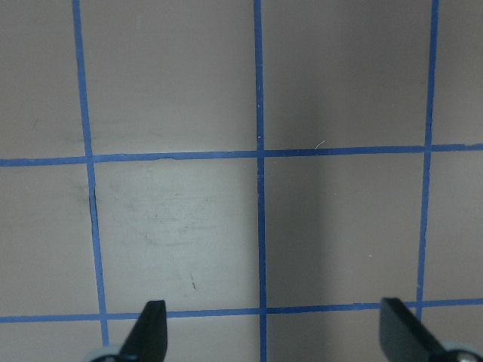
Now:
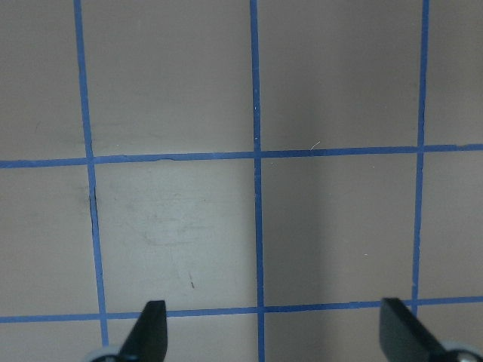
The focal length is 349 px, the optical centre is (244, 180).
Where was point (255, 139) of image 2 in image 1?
[258, 138]
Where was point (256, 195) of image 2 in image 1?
[259, 195]
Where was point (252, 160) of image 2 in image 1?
[255, 159]
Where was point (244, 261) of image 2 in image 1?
[247, 262]
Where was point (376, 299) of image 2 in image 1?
[379, 300]
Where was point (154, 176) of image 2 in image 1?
[155, 175]
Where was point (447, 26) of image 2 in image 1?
[457, 22]
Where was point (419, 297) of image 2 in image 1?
[424, 299]
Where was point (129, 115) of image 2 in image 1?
[129, 112]
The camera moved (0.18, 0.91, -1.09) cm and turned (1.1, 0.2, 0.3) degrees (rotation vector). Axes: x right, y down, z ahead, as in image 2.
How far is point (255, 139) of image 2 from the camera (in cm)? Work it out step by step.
In image 1: (258, 138)
Lens distortion: small
Corrected for the turn = (258, 138) rotated by (-1.1, -0.2, -0.3) degrees = (257, 145)
Disparity in y = 145 - 139 = 6 px, too small to triangulate
Estimated depth ≈ 50.2 cm
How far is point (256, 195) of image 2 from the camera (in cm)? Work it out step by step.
In image 1: (259, 195)
Lens distortion: small
Corrected for the turn = (259, 195) rotated by (-1.1, -0.2, -0.3) degrees = (258, 202)
Disparity in y = 202 - 195 = 7 px, too small to triangulate
Estimated depth ≈ 51.3 cm
